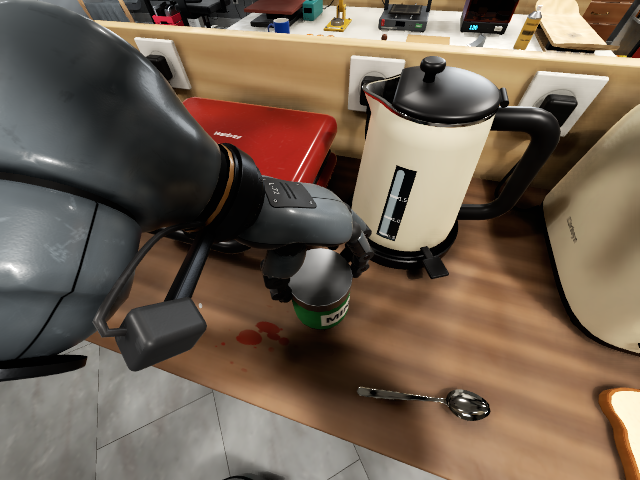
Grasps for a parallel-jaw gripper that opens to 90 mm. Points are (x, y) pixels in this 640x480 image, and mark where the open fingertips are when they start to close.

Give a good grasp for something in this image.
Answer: [[429, 386], [432, 415]]

